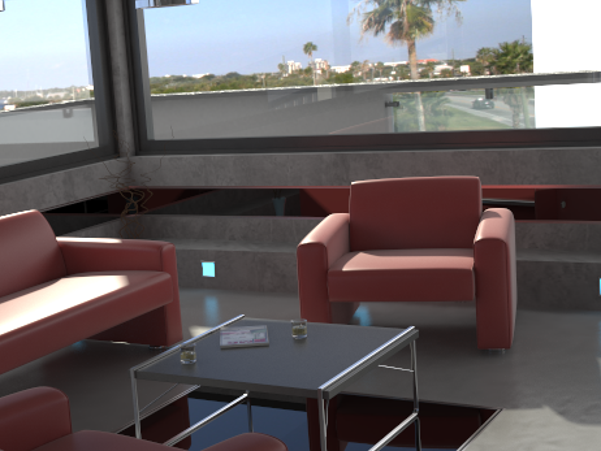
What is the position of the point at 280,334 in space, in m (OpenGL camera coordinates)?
(-0.10, -0.53, -5.61)

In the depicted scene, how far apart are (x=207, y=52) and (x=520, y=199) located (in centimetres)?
271

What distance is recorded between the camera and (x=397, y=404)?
5.82 metres

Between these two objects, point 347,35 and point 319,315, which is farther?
point 347,35

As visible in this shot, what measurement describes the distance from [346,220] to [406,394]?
1.70 m

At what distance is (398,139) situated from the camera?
838 cm

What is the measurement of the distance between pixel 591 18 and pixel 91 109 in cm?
380

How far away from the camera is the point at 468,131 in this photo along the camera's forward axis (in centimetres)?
814

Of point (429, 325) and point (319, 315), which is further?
point (429, 325)

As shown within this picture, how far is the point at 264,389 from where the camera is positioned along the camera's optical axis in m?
4.83

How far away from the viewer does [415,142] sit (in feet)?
27.3

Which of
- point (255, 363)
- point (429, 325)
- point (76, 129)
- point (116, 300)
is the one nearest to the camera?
point (255, 363)

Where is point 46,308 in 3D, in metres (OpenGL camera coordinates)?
(-1.34, -0.44, -6.00)

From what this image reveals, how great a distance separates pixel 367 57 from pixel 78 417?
377 centimetres

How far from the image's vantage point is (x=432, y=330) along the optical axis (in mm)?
7162

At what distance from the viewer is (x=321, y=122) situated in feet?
28.5

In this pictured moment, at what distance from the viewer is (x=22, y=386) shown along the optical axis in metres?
6.42

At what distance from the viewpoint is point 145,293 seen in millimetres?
6574

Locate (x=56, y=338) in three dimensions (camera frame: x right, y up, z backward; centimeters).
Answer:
(-125, -59, -585)

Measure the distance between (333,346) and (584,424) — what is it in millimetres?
1178

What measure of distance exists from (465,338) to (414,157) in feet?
5.59

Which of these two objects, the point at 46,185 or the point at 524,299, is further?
the point at 46,185

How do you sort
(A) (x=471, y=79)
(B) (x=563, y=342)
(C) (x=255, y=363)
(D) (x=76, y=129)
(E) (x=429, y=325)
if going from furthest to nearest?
(D) (x=76, y=129) → (A) (x=471, y=79) → (E) (x=429, y=325) → (B) (x=563, y=342) → (C) (x=255, y=363)
